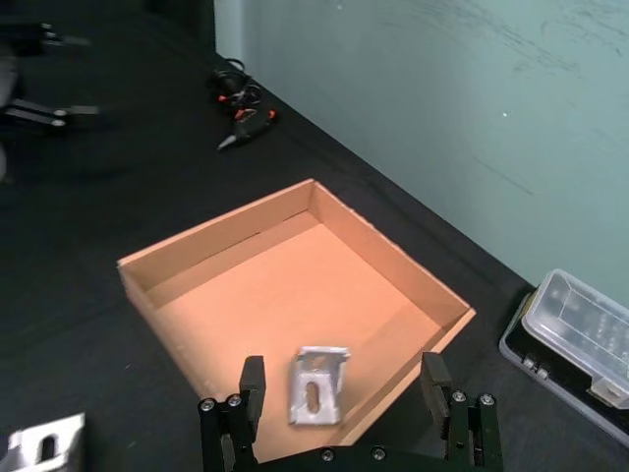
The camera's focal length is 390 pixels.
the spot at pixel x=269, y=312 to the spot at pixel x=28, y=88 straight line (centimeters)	43.5
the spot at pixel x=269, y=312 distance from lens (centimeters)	32.3
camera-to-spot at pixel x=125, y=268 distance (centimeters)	28.1
